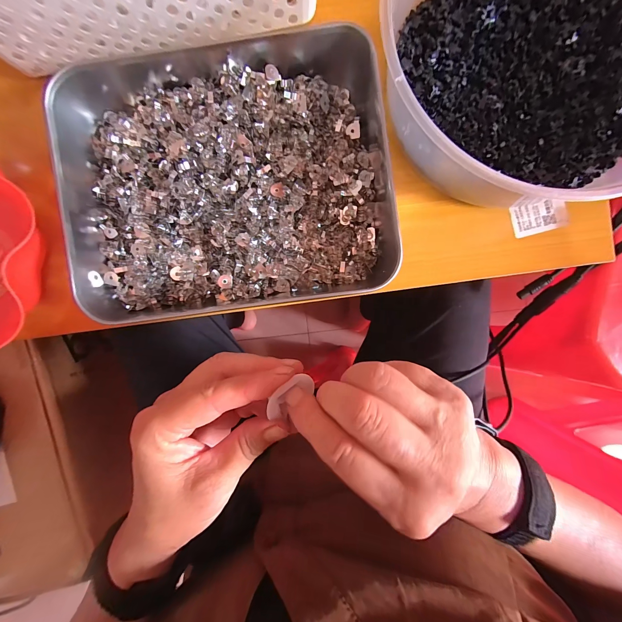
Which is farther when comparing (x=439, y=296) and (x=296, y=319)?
(x=296, y=319)

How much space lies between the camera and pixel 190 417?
0.142 m

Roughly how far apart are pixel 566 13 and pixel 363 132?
186 millimetres

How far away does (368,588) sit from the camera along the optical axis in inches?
5.33

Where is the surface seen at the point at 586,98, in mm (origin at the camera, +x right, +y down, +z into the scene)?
(223, -172, 221)

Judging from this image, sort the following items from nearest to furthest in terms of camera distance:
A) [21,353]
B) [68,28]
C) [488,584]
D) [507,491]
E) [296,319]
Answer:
[488,584] < [507,491] < [68,28] < [21,353] < [296,319]

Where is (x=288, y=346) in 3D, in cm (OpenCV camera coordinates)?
(-6.1, 9.9, 75.3)

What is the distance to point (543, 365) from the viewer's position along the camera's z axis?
35.5 centimetres

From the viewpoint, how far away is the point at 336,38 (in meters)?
0.207

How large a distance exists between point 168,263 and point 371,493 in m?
0.225

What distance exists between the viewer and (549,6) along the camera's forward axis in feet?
0.726

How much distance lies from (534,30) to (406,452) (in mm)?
345

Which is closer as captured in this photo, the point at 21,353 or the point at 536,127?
the point at 536,127

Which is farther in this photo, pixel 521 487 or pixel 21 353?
pixel 21 353

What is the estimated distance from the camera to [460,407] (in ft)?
0.434

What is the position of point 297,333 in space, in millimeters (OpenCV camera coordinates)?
(-38, 62, 756)

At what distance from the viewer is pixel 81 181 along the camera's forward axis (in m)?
0.227

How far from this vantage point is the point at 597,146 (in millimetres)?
214

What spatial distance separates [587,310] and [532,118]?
0.207 metres

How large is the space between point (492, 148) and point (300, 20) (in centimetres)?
19.5

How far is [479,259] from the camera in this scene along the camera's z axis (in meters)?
0.248

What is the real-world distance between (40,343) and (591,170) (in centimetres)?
57.0

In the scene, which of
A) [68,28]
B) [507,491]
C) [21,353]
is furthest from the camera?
[21,353]
